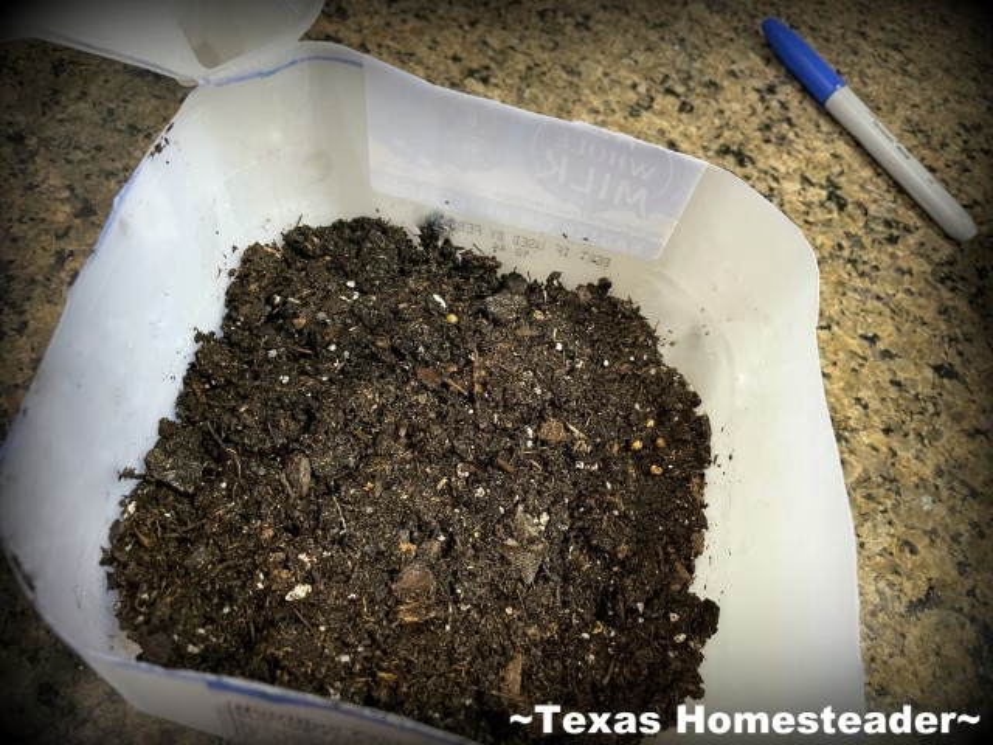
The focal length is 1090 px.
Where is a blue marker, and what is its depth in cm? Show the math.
Pixel: (868, 129)
Opposite edges: (764, 20), (970, 236)
Apparent size = √((970 − 764)² + (236 − 20)²) = 298 px
True size ≈ 13.0 cm
Distance from the camera = focal length × true size ÷ apparent size = 1090 × 13.0 ÷ 298 = 47.6 cm
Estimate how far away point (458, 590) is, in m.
0.357
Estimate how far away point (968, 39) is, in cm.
51.6
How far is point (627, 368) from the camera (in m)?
0.402
